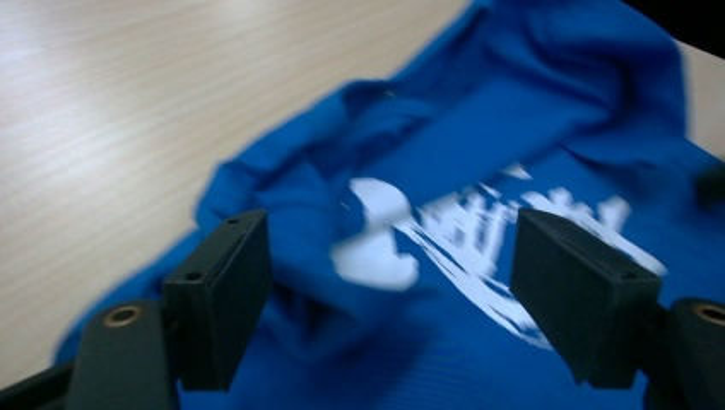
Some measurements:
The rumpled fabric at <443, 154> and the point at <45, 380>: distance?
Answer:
Measured in 3D, the distance from the rumpled fabric at <443, 154> to the point at <45, 380> is 7.5 in.
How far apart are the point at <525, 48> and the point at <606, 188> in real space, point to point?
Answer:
In the real scene, the point at <525, 48> and the point at <606, 188> are separated by 3.9 in, point to point.
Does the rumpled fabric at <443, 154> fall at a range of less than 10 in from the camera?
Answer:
yes
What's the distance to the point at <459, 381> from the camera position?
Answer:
The distance from the camera to the point at <459, 381> is 5.6 in.
